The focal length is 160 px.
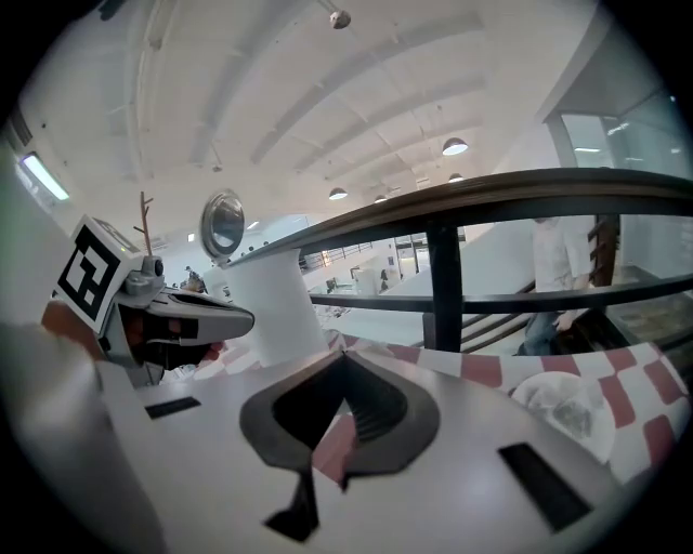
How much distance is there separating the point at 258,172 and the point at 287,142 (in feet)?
3.791

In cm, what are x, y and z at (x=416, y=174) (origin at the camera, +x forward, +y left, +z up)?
(540.8, -261.1, 375.3)

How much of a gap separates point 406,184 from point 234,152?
561.8cm

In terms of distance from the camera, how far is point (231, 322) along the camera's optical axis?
13.4 centimetres

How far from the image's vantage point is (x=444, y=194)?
9.29 inches

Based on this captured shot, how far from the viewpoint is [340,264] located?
632.4cm

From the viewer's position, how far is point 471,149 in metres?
3.865

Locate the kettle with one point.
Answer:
(271, 307)

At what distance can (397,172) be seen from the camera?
18.114ft

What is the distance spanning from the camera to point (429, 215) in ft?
0.866

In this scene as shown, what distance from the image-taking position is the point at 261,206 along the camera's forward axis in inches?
156.75

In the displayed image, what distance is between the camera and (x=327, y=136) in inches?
138.01

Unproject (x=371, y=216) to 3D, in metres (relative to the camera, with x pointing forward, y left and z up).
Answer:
(0.325, -0.050, 0.116)

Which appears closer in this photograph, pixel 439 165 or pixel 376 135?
pixel 376 135

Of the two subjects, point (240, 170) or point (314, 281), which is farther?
point (314, 281)

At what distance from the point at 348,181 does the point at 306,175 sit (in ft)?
5.465

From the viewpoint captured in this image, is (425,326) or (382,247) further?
(382,247)

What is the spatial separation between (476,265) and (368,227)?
1646mm
